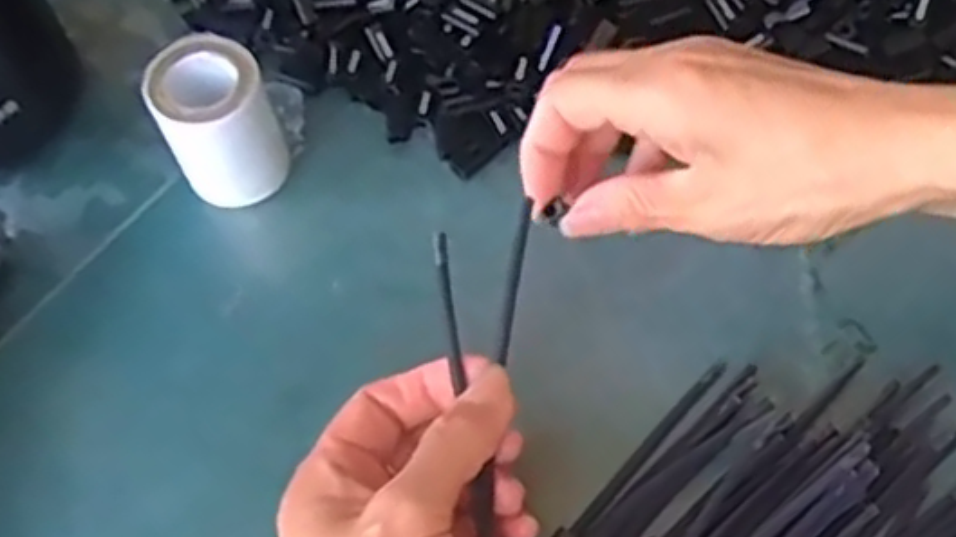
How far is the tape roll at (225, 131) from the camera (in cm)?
41.1
